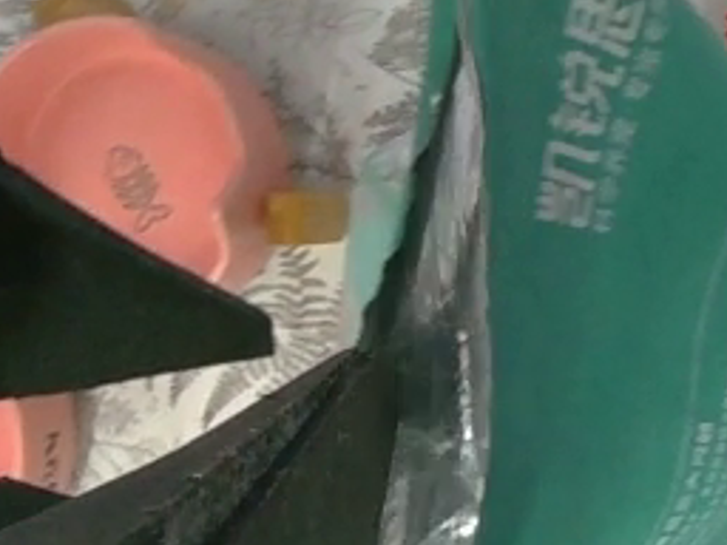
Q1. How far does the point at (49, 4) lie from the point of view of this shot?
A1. 20.6 inches

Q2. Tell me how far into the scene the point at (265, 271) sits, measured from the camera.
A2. 21.6 inches

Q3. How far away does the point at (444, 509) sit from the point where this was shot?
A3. 6.4 inches

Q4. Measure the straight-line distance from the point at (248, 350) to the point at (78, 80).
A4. 9.3 inches

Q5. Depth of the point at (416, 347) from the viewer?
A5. 6.4 inches

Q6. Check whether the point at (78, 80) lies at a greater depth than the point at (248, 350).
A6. yes

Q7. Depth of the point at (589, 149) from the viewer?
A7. 7.1 inches

